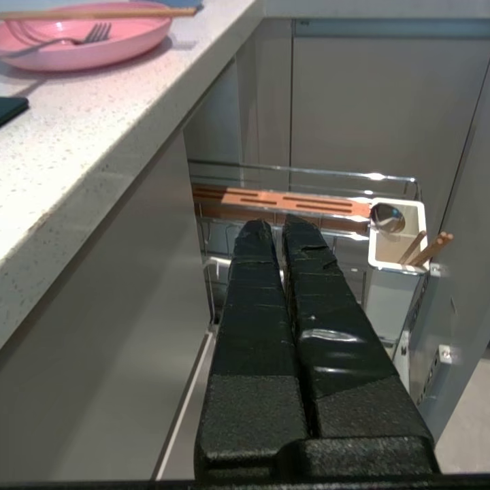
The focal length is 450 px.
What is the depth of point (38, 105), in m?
0.352
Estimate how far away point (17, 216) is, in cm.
23.6
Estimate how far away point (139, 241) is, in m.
0.392
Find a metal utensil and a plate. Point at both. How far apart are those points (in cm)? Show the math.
Metal utensil: pixel (386, 216), depth ≈ 62.6 cm
Plate: pixel (111, 53), depth ≈ 40.4 cm
Difference in the image plane ≈ 35.2 cm
Depth difference = 62.6 - 40.4 = 22.2 cm
Distance = √(difference in the image plane² + depth difference²) = √(35.2² + 22.2²) = 41.6 cm
